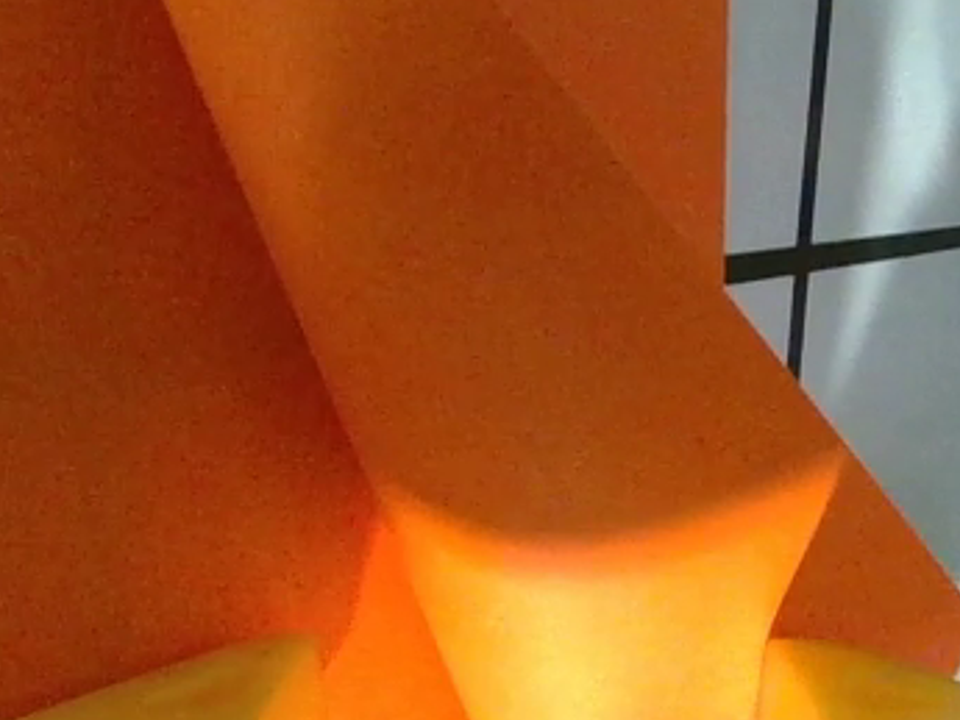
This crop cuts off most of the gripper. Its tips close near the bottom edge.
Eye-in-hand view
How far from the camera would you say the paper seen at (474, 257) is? Depth: 7.5 cm.
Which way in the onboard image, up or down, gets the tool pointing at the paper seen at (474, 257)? That's a move up.
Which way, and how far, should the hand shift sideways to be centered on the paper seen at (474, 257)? It's 0.5 cm to the left.
